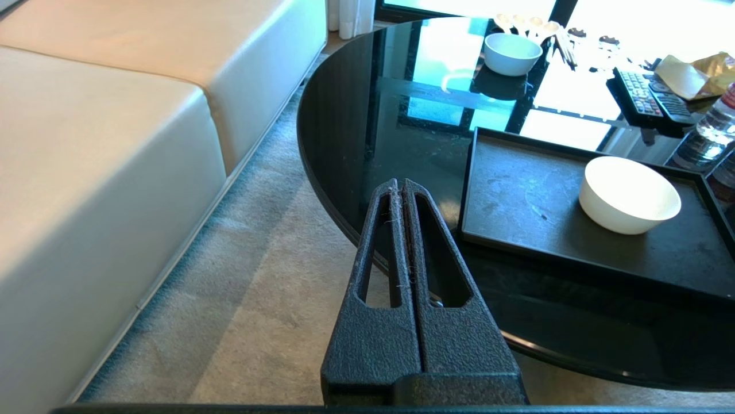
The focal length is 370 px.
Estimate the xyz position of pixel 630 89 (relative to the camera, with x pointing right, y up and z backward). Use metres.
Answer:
(0.545, 0.255, -0.765)

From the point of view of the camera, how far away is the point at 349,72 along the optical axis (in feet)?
2.52

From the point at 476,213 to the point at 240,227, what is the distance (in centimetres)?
72.8

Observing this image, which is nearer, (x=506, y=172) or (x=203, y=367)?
(x=506, y=172)

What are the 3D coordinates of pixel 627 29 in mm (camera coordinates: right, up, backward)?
(1335, 942, -1889)

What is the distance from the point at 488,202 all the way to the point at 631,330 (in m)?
0.22

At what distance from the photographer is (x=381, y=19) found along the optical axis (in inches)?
84.90

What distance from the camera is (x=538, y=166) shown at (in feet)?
1.94

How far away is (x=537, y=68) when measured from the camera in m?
0.85

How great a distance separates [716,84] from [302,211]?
1.00m

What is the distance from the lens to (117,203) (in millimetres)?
589

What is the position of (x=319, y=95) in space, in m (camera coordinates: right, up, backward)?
(-0.089, 0.220, -0.700)

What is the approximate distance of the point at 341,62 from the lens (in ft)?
2.60

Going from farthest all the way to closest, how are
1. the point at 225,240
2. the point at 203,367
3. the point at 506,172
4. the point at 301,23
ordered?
the point at 301,23, the point at 225,240, the point at 203,367, the point at 506,172

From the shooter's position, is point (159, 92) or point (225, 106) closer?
point (159, 92)

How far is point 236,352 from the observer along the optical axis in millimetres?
805

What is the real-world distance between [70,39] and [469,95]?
90.2cm

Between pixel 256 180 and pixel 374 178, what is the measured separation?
2.322 feet

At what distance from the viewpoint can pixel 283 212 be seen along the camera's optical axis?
108.0 centimetres

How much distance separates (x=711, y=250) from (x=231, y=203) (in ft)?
3.46

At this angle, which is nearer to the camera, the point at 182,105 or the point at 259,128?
the point at 182,105

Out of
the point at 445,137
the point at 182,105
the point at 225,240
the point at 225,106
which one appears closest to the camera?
the point at 445,137

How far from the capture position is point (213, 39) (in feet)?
2.87
